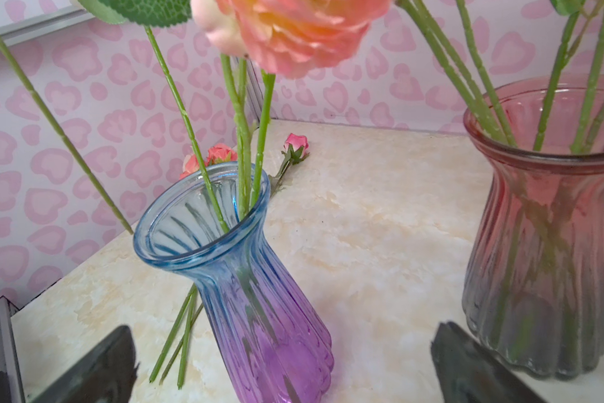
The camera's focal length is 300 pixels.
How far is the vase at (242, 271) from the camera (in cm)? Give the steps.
True size ≈ 22.5 cm
Edge pixels: (179, 181), (325, 391)
Size in pixels = √((325 − 179)² + (391 − 181)²) = 256 px
Depth = focal length × true size / size in pixels = 300 × 22.5 / 256 = 26.4 cm
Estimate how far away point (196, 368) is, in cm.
36.2
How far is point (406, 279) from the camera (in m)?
0.371
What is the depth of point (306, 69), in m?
0.111
